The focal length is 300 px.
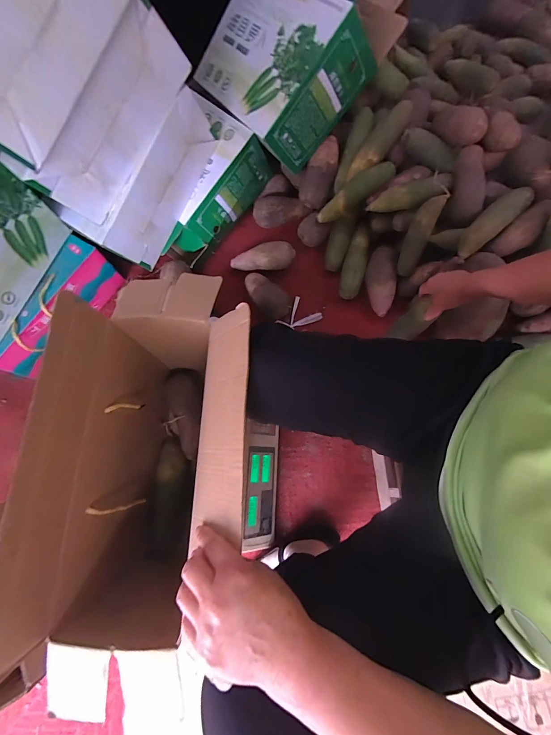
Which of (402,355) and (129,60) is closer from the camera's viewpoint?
(402,355)

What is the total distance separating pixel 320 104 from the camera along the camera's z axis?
0.654m

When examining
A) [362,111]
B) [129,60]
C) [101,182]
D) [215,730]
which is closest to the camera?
[215,730]

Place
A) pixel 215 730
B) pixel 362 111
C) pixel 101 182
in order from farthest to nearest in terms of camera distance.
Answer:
pixel 362 111 → pixel 101 182 → pixel 215 730

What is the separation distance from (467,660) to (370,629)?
105mm

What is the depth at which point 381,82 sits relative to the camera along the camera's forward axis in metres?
0.739

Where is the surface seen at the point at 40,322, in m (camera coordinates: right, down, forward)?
(-0.525, -0.101, 0.677)

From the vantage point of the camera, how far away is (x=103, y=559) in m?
0.402

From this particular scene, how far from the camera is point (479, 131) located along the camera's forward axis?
639 millimetres

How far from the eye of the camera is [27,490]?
28.0cm

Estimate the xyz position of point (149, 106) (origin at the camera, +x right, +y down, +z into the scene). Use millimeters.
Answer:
(-236, -487, 566)

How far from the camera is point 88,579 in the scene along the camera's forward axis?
37.0 centimetres

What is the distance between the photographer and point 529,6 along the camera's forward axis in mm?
1019

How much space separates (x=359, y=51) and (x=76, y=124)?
0.567 meters

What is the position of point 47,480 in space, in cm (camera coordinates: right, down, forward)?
(-22.9, 11.4, 30.5)

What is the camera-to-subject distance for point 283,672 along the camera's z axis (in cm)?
22.2

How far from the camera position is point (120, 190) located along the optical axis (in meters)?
0.614

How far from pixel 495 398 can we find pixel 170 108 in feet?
2.369

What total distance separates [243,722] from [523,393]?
0.377m

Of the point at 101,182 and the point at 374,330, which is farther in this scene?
the point at 374,330

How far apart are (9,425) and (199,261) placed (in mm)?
624

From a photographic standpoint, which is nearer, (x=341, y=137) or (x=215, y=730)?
(x=215, y=730)

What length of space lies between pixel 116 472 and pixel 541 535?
468 millimetres
